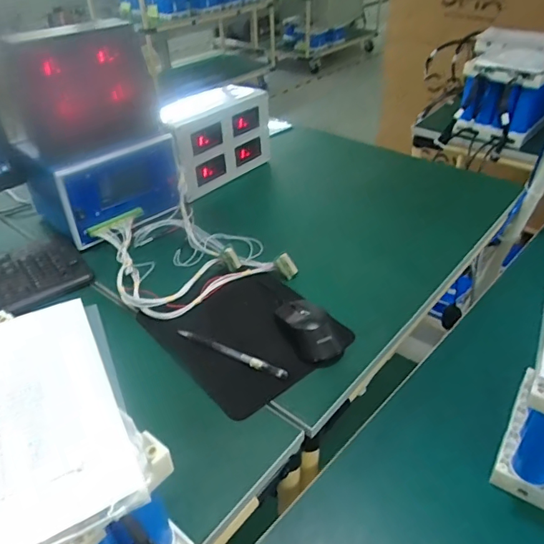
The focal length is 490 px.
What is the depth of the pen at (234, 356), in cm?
60.6
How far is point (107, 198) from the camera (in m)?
0.766
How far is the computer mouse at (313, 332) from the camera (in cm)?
61.8
